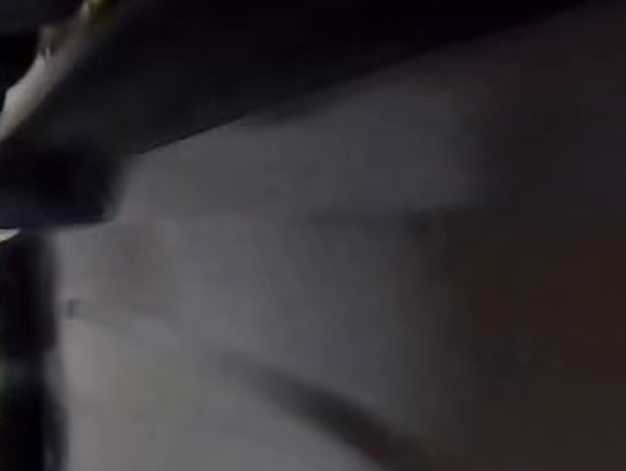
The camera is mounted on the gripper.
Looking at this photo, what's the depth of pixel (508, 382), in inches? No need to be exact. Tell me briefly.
The camera is separated from pixel (508, 382) by 5 inches.
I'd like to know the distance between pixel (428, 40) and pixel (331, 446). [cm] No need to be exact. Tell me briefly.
The distance from pixel (428, 40) to pixel (331, 446) is 11 centimeters.
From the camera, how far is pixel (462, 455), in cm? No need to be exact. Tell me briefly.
From where the picture was taken, pixel (462, 455) is about 13 centimeters away.
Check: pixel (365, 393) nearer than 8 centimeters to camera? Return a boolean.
False
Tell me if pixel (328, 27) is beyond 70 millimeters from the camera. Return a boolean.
True
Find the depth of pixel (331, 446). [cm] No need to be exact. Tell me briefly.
The distance from the camera to pixel (331, 446) is 16 centimeters.
